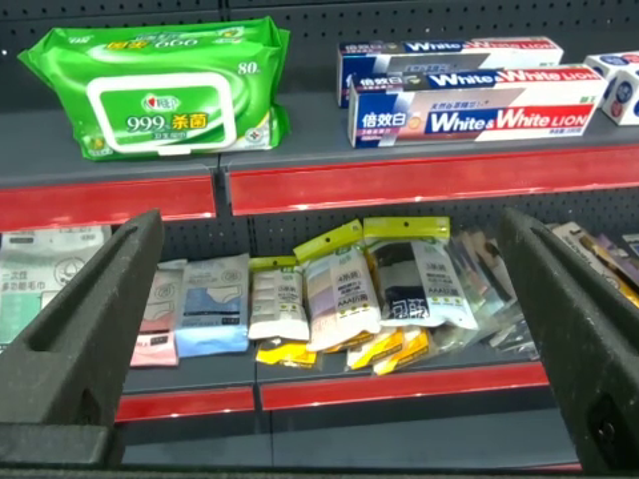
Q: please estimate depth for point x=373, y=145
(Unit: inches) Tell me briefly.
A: Roughly 16.5 in from the viewpoint.
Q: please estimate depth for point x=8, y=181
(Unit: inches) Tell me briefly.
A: Roughly 15.1 in from the viewpoint.
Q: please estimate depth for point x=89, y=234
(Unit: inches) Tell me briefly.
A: Roughly 27.9 in from the viewpoint.
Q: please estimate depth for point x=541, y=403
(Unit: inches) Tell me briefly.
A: Roughly 37.6 in from the viewpoint.
